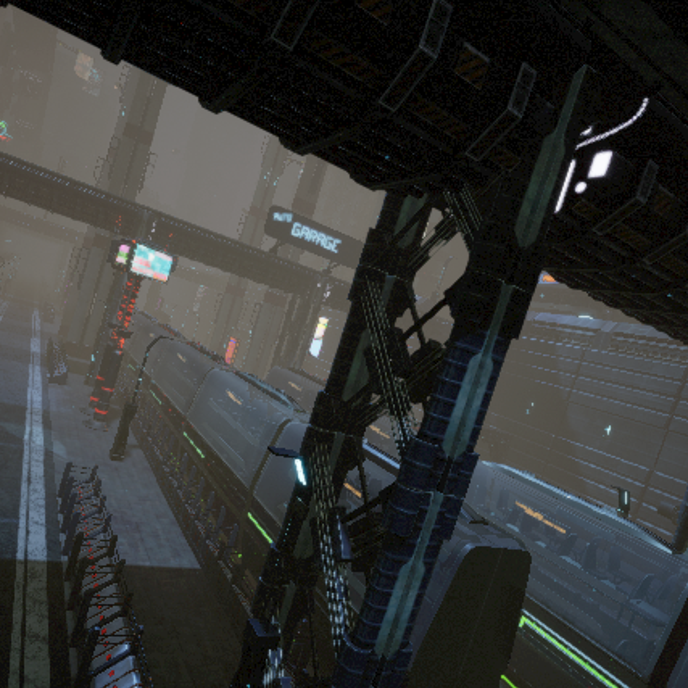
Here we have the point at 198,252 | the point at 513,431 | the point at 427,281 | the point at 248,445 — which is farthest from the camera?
the point at 427,281

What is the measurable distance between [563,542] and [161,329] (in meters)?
30.9

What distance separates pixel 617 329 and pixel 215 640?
1250 inches

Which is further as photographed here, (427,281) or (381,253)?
(427,281)

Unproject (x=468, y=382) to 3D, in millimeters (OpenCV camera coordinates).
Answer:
(1625, 528, 7169)

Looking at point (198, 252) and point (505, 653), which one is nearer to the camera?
point (505, 653)

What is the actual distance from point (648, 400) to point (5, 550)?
32567 mm

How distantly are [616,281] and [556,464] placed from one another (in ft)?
92.3

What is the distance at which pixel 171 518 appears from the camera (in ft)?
56.9

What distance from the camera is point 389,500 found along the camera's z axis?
282 inches

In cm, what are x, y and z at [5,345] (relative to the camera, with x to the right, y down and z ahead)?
(-2542, 10, 3596)

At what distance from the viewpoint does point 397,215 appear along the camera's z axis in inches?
365

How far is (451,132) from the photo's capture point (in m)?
6.29

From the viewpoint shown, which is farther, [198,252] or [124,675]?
[198,252]

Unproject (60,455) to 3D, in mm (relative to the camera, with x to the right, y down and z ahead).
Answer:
(-11408, 4461, 19359)

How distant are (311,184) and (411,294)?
41.3m

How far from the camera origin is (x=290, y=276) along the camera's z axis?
38409mm

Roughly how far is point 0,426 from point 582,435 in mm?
32735

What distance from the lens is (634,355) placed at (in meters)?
33.6

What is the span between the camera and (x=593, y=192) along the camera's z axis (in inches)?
299

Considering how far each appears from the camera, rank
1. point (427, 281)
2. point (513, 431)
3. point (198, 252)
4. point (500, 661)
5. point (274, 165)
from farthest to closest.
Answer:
point (427, 281), point (274, 165), point (513, 431), point (198, 252), point (500, 661)

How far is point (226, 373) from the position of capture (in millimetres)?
23806

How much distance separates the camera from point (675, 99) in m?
7.69
